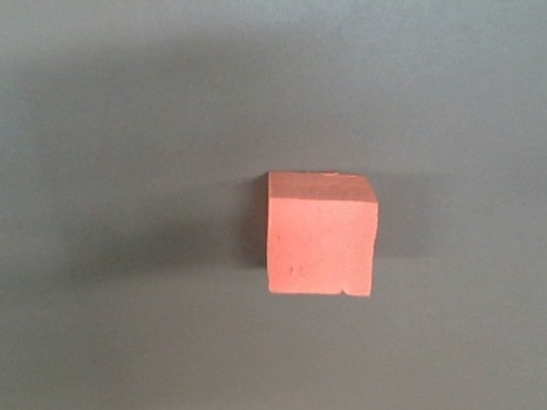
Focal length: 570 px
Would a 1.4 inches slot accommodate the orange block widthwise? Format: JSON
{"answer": false}
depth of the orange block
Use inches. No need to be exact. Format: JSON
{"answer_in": 13}
